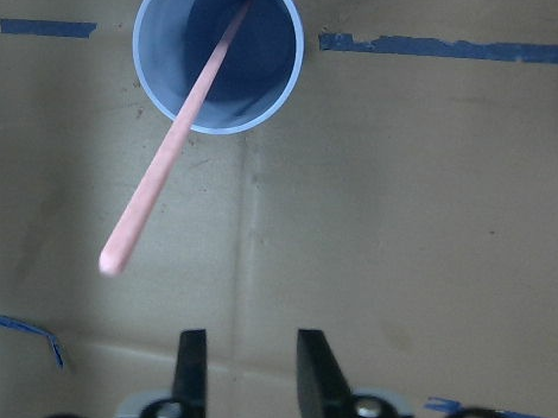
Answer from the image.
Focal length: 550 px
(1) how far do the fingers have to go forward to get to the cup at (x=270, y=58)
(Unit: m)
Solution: The axial distance from the jaws to the cup at (x=270, y=58) is 0.195 meters.
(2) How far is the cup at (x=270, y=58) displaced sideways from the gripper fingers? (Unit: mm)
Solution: The lateral move that lines the hand up with the cup at (x=270, y=58) is 25 millimeters right.
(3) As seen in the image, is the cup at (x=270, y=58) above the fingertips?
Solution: Yes.
